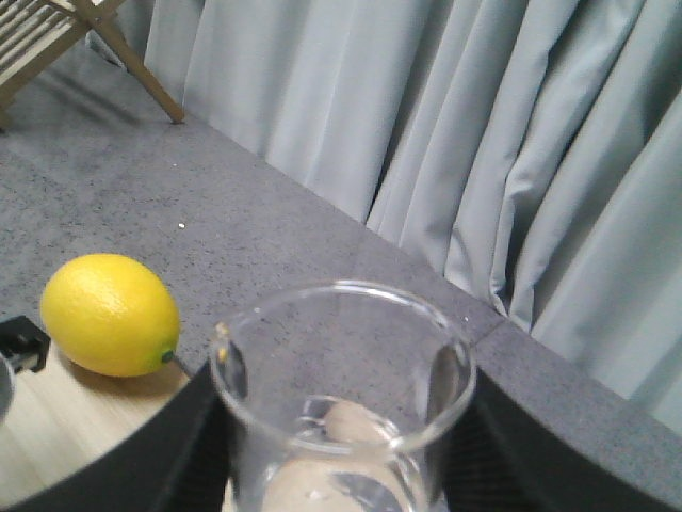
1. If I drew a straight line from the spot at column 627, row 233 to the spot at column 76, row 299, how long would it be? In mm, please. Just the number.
437
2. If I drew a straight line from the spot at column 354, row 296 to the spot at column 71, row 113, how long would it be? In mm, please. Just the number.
685
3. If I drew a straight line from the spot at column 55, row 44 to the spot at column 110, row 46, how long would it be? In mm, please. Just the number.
63
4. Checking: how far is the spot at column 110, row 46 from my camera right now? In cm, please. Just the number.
62.1
